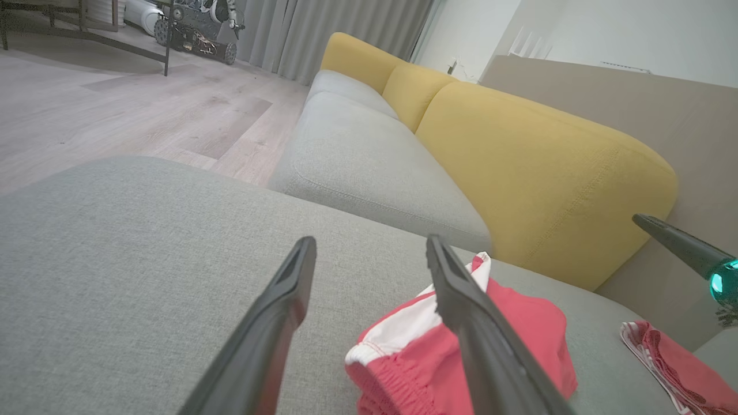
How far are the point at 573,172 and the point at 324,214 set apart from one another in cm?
58.5

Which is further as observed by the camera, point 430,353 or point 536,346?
point 536,346

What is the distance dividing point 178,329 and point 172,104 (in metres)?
1.683

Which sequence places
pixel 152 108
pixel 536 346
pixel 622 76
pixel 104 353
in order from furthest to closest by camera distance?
pixel 152 108, pixel 622 76, pixel 536 346, pixel 104 353

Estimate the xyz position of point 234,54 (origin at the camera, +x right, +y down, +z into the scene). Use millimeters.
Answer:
(-1367, -1689, 2807)

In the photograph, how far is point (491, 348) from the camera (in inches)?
2.48

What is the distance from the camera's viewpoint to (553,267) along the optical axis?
70.2 centimetres

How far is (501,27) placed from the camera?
5.425ft

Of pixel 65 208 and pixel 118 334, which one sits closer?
pixel 118 334

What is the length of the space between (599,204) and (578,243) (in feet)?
0.347

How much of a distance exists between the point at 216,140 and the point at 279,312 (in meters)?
1.467

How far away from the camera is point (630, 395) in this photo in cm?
32.0

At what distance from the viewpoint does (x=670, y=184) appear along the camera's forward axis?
611mm

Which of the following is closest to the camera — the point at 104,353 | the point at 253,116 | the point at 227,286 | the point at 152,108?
the point at 104,353

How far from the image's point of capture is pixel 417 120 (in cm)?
166.2

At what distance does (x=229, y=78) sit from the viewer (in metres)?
2.340

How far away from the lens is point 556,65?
3.877 ft

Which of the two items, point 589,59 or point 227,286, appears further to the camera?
point 589,59

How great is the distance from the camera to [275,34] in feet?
10.266

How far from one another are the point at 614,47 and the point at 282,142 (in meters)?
1.710

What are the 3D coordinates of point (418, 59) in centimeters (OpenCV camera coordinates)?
(54.7, -176.4, 305.9)

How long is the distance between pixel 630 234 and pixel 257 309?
2.907 feet

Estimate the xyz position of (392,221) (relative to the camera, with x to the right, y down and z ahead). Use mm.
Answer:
(52, 3, 625)
